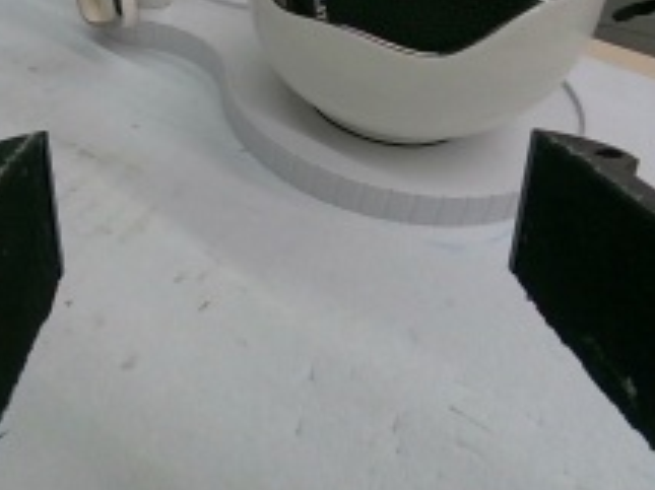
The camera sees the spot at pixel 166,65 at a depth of 32 cm.
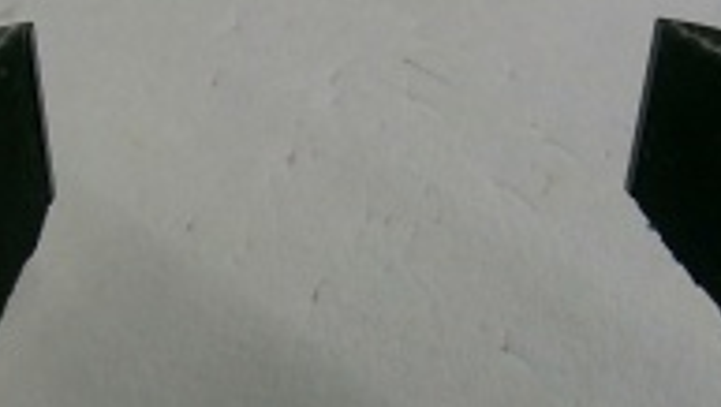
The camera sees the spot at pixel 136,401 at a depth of 14 cm.
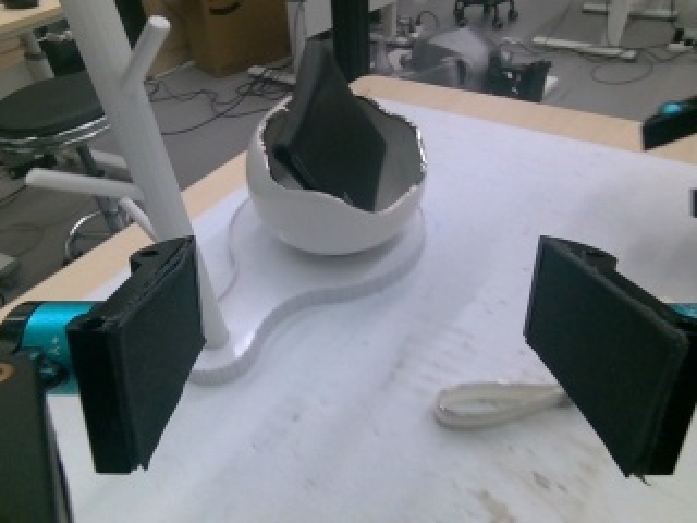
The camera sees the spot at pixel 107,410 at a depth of 7 cm.
